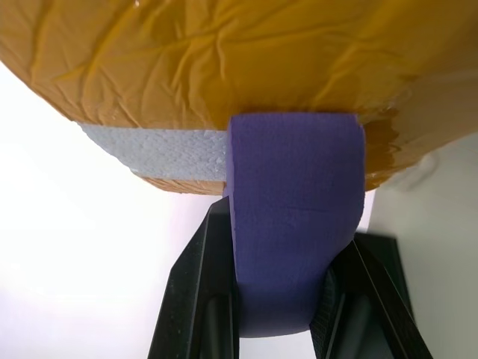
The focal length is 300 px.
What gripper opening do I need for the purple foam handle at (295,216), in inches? 1.1 inches
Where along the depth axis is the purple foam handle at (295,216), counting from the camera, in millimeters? 58 millimeters
